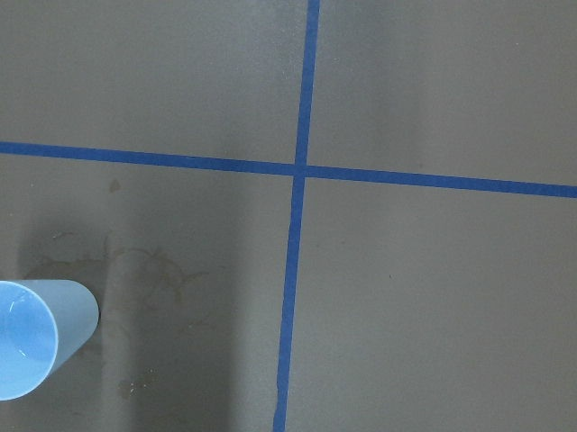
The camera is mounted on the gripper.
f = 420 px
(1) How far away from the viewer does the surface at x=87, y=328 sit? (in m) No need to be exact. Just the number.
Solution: 0.32
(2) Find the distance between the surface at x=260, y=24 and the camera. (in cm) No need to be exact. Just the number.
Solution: 35
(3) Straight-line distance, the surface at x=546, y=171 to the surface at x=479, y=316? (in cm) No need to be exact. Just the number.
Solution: 14
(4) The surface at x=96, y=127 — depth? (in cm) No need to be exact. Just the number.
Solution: 35
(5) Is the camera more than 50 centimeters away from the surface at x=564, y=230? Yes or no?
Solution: no
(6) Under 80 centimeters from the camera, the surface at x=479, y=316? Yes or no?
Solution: yes
